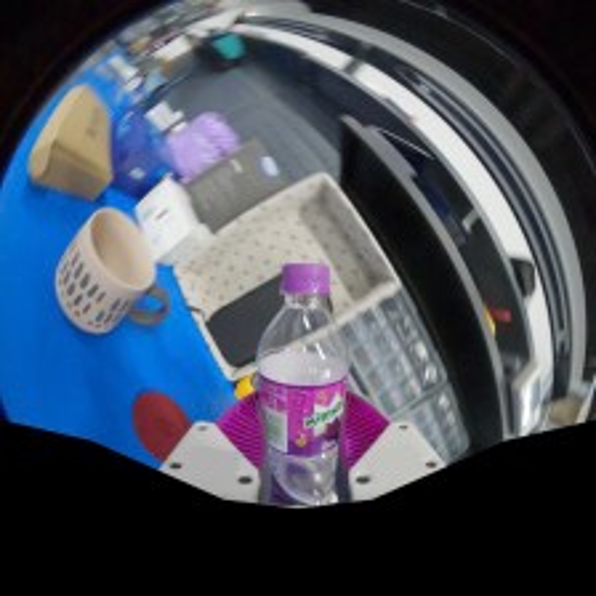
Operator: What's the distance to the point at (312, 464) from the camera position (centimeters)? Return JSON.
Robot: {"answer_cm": 11.5}
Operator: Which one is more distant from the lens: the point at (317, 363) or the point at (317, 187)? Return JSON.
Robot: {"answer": "point at (317, 187)"}
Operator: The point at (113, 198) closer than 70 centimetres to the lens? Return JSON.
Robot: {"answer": true}
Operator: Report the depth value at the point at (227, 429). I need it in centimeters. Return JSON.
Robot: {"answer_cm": 9.6}
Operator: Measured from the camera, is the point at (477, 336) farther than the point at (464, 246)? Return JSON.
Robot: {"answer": false}
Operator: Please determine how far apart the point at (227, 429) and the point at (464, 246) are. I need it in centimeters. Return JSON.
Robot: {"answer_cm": 70.7}
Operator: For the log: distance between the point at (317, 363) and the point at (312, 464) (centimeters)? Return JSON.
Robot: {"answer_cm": 7.0}
